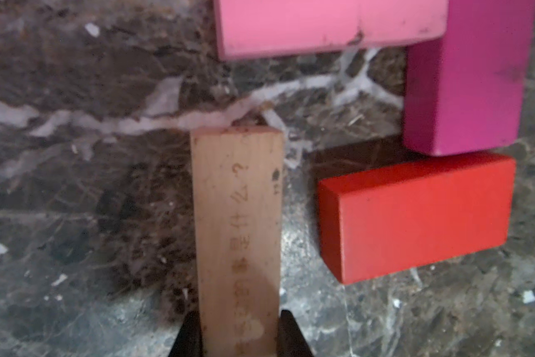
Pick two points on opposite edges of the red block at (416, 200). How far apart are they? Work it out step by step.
Actual span ≈ 3.2 cm
Endpoints: (409, 162), (429, 263)
Span in the image = √((429 − 409)² + (263 − 162)²) = 103 px
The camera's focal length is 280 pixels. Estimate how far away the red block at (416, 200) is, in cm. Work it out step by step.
Distance = focal length × actual span ÷ span in the image = 280 × 3.2 ÷ 103 = 8.7 cm
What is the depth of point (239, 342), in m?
0.084
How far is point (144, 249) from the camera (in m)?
0.091
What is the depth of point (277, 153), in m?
0.074
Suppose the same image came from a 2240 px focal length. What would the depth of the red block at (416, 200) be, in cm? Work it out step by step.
Distance = focal length × actual span ÷ span in the image = 2240 × 3.2 ÷ 103 = 69.6 cm
